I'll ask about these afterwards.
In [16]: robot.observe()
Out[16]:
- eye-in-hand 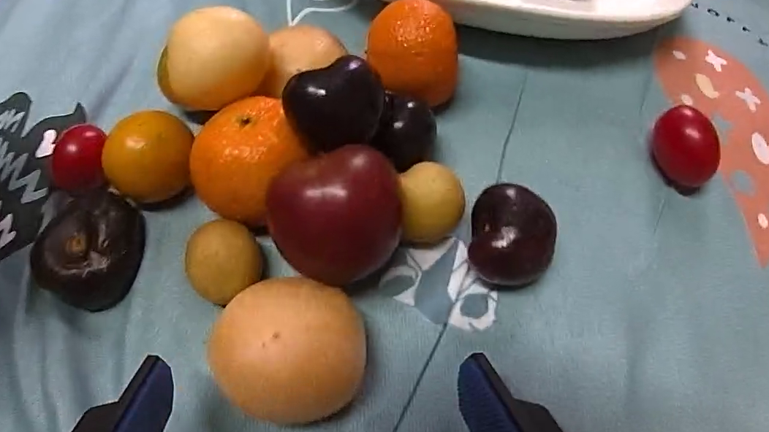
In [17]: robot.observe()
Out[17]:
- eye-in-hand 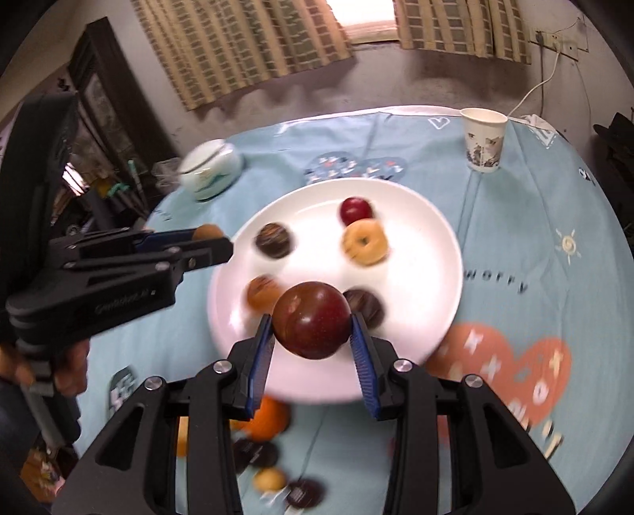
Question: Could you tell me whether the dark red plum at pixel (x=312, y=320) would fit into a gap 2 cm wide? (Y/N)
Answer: N

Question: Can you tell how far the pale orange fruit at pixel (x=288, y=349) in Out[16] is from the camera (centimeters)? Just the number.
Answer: 11.2

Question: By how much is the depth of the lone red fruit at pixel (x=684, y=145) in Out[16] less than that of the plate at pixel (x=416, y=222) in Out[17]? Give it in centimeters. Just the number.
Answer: 11.4

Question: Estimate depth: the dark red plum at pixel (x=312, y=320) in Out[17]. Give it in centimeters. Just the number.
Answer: 10.0

